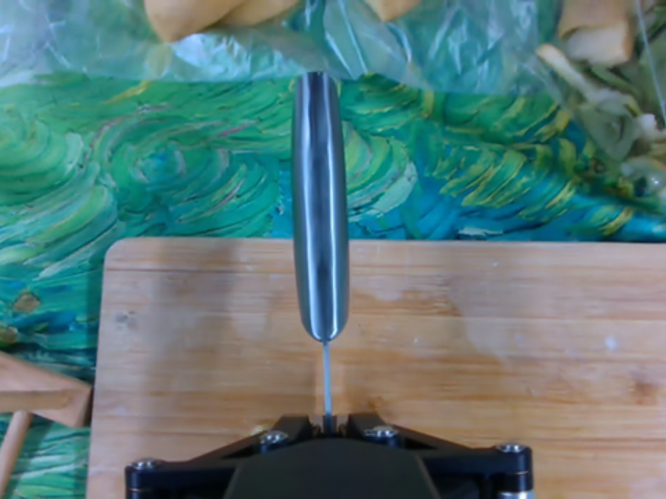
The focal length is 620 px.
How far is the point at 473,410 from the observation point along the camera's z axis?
0.978ft

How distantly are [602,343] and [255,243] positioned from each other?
0.176 metres

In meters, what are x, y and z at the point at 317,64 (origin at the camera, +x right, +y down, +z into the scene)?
(-0.008, -0.098, 0.335)

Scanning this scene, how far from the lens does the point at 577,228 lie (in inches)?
12.37

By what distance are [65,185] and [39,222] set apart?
24mm

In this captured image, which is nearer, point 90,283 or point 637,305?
point 637,305

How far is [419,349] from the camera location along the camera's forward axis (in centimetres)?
30.5

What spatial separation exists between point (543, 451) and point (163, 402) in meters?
0.184

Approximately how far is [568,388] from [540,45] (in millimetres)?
174

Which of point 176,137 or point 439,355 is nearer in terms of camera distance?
point 439,355

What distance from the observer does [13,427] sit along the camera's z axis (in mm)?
312

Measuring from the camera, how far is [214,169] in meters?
0.333

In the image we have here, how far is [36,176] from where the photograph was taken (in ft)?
1.103

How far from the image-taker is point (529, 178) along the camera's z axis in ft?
1.048

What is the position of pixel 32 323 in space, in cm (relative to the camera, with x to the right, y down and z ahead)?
(-15.6, 3.9, 32.7)

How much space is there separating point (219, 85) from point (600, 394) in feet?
0.814

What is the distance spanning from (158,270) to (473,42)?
0.203 m

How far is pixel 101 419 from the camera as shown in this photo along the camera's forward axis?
307 millimetres

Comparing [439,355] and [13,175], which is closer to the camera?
[439,355]

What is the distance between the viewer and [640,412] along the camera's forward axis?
0.963 ft

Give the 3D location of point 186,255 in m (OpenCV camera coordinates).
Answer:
(-0.075, 0.003, 0.320)
